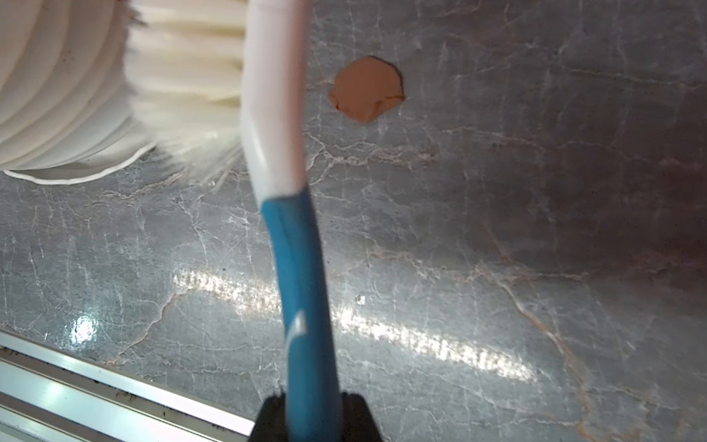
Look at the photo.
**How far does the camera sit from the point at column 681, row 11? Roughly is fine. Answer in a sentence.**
It's about 0.18 metres away.

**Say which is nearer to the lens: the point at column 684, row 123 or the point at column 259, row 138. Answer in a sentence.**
It looks like the point at column 259, row 138 is nearer.

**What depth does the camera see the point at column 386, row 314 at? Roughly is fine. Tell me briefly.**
0.21 metres from the camera.

